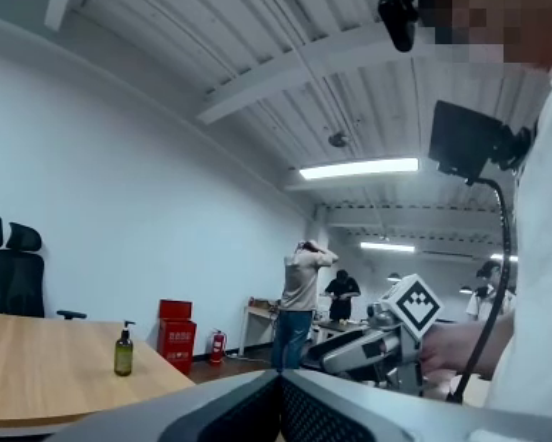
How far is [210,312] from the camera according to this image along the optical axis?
1.883 m

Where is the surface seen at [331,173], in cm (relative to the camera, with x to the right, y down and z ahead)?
(43.6, -39.0, 171.3)

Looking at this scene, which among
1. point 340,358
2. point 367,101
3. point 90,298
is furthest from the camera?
point 367,101

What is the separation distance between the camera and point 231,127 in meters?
2.100

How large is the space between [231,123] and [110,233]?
4.782 feet

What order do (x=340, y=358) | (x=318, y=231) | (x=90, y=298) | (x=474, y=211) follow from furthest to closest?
(x=318, y=231) > (x=474, y=211) > (x=90, y=298) > (x=340, y=358)

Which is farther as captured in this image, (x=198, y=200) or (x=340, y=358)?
(x=198, y=200)

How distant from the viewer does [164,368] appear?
1.536ft

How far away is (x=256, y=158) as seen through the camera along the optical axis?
2380 mm

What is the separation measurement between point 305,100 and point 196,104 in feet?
2.946

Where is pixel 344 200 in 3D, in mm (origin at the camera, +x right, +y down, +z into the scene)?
(1055, -343, 3305)

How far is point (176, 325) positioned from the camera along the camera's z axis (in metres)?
1.409

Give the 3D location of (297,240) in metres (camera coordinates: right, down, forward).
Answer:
(0.316, 0.280, 3.180)

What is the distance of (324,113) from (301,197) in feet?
5.111

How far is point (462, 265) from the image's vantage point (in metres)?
3.055

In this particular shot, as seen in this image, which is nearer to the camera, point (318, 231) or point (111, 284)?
point (111, 284)

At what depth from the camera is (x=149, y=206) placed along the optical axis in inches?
59.44

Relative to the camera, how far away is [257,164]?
94.43 inches

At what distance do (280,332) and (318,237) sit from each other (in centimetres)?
197.9

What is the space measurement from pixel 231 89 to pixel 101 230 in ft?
4.337

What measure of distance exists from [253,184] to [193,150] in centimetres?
77.5

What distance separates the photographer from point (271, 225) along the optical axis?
8.783 ft
